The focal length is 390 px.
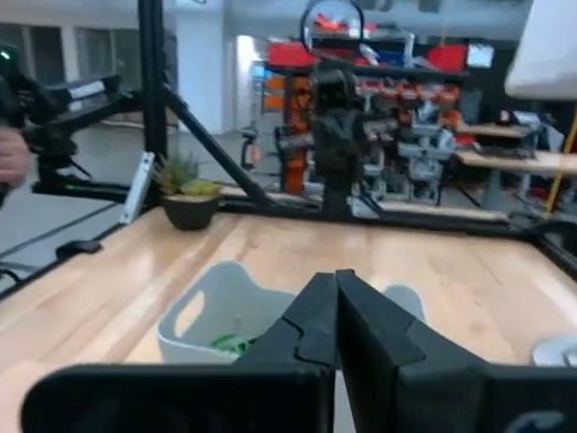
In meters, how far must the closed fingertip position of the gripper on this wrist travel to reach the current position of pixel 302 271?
0.44

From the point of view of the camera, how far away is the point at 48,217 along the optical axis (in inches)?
116.73

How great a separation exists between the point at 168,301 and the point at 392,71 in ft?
6.44

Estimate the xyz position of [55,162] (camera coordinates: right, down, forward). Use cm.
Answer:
(-48.3, -11.1, 81.3)

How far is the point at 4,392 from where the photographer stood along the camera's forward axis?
1.021 feet

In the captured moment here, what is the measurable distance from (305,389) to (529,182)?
156.25 inches

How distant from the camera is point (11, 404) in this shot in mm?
300

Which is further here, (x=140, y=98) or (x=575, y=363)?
(x=140, y=98)

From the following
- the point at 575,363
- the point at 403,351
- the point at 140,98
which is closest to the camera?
the point at 403,351

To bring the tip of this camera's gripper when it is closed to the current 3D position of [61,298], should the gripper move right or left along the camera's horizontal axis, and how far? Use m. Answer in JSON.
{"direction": "left", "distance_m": 0.270}

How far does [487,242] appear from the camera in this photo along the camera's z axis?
0.69m

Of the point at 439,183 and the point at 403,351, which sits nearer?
the point at 403,351

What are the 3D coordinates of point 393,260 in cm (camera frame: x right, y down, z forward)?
(16.3, 6.8, 59.8)

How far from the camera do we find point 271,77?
9.061 ft

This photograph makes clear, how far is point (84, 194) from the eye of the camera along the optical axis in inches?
32.03

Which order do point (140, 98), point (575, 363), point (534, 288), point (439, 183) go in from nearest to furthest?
point (575, 363) < point (534, 288) < point (140, 98) < point (439, 183)

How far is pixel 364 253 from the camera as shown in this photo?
2.027 ft

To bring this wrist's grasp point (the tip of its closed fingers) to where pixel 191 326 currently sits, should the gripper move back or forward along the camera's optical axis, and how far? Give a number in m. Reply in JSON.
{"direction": "forward", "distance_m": 0.222}

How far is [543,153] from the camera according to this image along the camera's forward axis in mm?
2404

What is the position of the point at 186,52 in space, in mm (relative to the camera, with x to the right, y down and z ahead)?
(-1263, -2043, 4864)

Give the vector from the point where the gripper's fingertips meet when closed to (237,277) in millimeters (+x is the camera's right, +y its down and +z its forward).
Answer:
(-62, 40, 270)

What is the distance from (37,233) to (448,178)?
8.906 feet

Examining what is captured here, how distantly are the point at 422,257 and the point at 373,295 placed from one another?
0.56 meters

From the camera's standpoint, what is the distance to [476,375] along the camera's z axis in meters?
0.04

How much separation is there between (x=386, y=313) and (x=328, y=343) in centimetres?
1.6

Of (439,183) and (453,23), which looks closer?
(439,183)

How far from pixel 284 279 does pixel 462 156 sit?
75.79 inches
